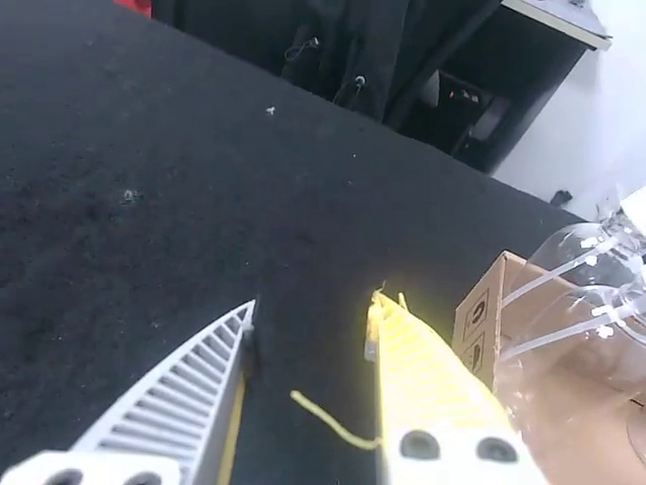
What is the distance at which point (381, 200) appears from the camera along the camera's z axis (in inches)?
12.64

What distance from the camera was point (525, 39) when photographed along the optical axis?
1166 millimetres

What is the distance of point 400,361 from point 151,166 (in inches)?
8.36

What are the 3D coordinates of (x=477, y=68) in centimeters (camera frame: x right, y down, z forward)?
(45.1, -45.4, 125.3)

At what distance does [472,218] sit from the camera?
0.344 metres

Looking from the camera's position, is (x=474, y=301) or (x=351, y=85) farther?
(x=351, y=85)

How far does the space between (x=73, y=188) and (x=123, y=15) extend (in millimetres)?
203

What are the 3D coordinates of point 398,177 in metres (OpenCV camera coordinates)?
(0.066, -0.044, 0.348)

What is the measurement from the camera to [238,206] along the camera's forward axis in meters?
0.271

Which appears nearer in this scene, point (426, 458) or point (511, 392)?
point (426, 458)

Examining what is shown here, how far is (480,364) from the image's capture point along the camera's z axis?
198mm

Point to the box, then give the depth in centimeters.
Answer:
(481, 318), 22.1 centimeters

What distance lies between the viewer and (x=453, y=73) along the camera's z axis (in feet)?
4.224

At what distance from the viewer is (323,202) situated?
30.0 centimetres

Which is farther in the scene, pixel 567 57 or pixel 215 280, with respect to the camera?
pixel 567 57

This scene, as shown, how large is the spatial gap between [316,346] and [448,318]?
8.7cm

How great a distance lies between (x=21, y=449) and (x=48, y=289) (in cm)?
6.7

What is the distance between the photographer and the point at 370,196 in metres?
0.321
